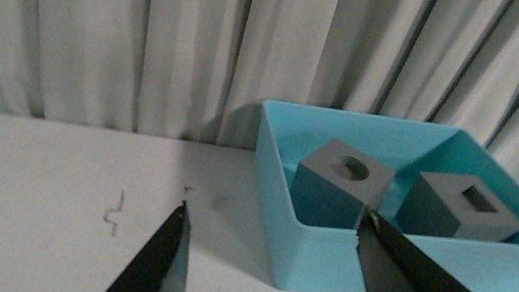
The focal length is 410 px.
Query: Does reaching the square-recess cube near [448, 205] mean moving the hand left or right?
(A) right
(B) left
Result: (A) right
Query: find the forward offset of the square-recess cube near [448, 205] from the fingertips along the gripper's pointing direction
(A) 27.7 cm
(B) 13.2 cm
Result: (A) 27.7 cm
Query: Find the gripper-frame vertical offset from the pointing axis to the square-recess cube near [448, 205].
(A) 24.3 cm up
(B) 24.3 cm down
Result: (B) 24.3 cm down
